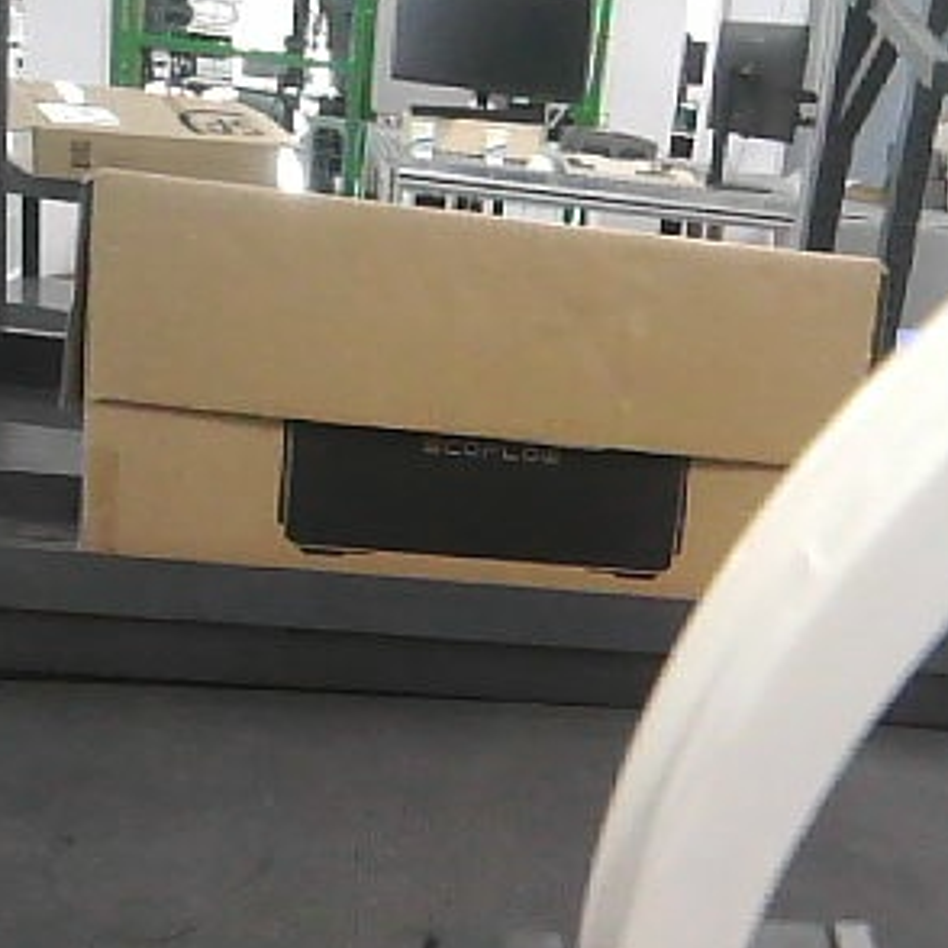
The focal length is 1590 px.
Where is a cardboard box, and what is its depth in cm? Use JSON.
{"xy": [336, 385], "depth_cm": 90.4}
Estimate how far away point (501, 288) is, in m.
0.906
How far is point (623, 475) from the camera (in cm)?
95.0
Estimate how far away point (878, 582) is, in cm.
8.2
